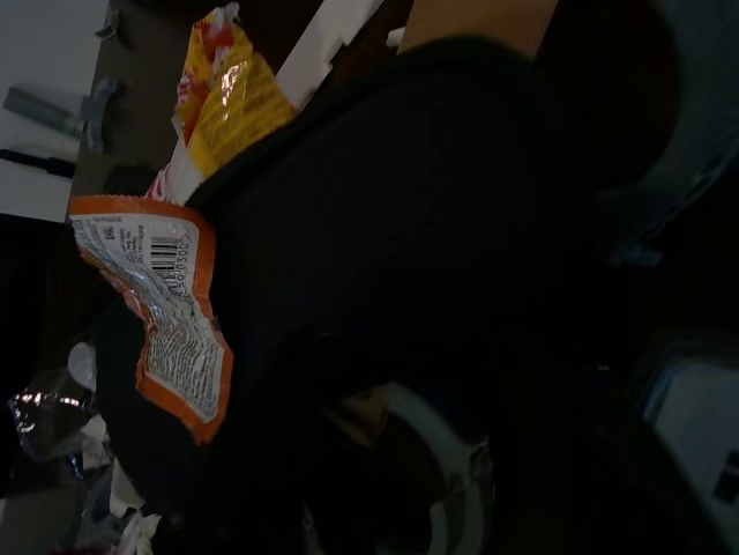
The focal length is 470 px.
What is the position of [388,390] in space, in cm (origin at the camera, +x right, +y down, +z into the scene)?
(0.3, 2.5, 10.3)

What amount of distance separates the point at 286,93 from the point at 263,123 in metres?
0.047

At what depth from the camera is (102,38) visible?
452 mm

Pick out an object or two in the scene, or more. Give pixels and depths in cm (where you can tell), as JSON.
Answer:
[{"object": "orange-edged wrapper", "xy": [163, 313]}, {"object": "yellow wrapper", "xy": [232, 97], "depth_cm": 16.8}]

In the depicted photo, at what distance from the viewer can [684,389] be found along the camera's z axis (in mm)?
104

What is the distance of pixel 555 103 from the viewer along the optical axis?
87 mm

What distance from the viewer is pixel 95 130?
1.416 ft

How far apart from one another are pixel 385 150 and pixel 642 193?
0.200 feet

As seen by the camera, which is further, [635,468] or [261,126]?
[261,126]

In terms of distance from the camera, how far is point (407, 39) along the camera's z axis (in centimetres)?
14.6

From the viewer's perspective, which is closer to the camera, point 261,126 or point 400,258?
point 400,258

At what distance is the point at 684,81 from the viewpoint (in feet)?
0.340

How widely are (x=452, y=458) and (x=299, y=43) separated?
0.185 meters

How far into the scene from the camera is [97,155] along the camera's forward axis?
441mm

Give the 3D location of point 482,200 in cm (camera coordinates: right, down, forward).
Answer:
(2.3, -1.6, 9.8)

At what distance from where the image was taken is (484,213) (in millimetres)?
101

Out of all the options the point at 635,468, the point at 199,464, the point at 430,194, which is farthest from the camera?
the point at 199,464
